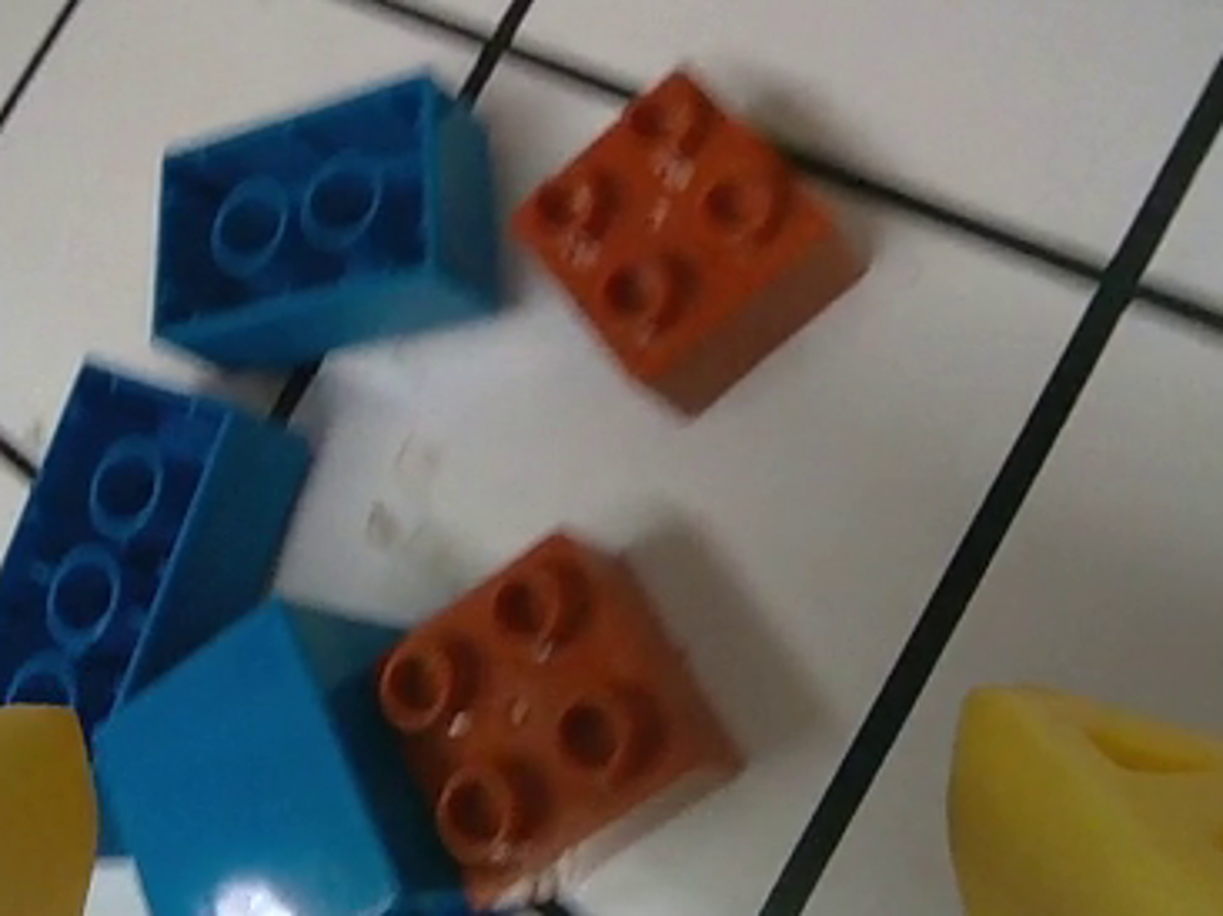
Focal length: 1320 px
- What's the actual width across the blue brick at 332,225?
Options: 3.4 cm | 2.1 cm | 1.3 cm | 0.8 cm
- 3.4 cm
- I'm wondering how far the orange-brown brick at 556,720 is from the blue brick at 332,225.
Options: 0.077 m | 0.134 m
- 0.077 m
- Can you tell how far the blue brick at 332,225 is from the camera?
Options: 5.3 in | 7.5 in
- 7.5 in
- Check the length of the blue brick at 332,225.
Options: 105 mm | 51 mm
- 51 mm
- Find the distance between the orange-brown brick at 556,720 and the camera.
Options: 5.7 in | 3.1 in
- 5.7 in
